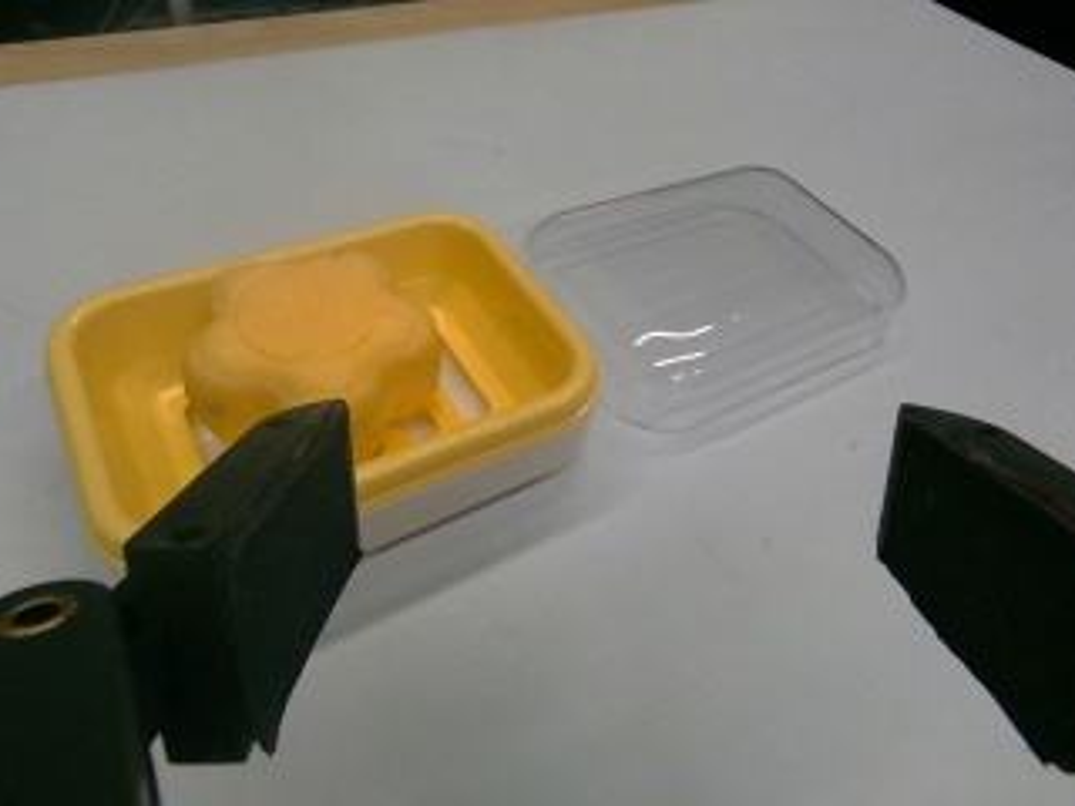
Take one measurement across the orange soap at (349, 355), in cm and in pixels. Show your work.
Actual size ≈ 5.9 cm
Opposite edges: (201, 332), (437, 369)
Size in the image = √((437 − 201)² + (369 − 332)²) = 239 px
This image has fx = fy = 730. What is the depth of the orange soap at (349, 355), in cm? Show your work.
Distance from the camera = focal length × actual size / size in the image = 730 × 5.9 / 239 = 18.0 cm
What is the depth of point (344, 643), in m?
0.178
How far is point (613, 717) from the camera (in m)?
0.174
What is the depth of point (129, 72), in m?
0.342
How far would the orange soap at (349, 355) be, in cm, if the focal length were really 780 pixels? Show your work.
Distance from the camera = focal length × actual size / size in the image = 780 × 5.9 / 239 = 19.3 cm
